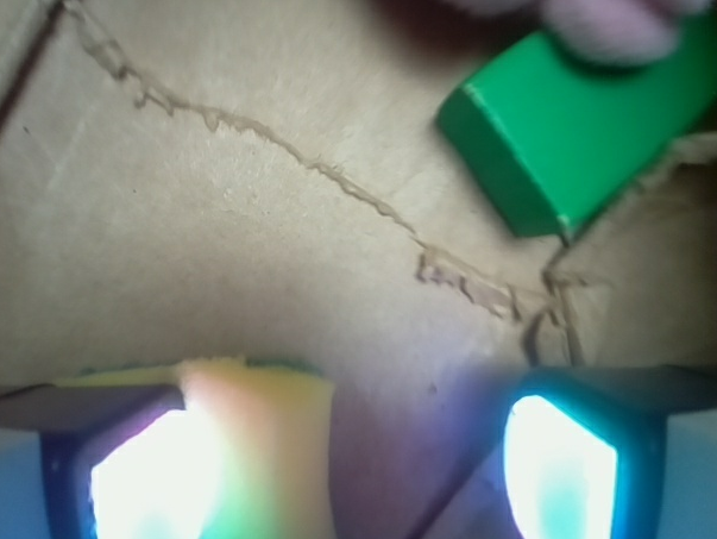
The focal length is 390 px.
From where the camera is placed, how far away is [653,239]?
79 millimetres

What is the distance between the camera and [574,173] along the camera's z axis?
62mm

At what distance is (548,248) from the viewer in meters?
0.078

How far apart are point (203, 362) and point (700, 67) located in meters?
0.102

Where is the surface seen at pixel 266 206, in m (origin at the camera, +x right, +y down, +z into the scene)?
(-0.016, -0.011, 0.070)

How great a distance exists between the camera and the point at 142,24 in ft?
0.219

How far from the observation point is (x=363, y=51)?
0.074 meters

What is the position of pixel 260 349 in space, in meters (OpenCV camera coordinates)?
(-0.017, 0.014, 0.068)

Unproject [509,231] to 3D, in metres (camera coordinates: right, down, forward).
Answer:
(0.029, -0.007, 0.077)

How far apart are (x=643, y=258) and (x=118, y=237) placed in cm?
10.0

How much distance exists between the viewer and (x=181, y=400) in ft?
0.211

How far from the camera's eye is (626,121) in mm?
63

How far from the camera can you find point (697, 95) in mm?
64

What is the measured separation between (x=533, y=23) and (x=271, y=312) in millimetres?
66

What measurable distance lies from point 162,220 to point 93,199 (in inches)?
0.49

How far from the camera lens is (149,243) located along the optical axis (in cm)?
6.6

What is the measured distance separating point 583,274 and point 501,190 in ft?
0.078

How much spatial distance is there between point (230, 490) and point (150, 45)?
8.1cm
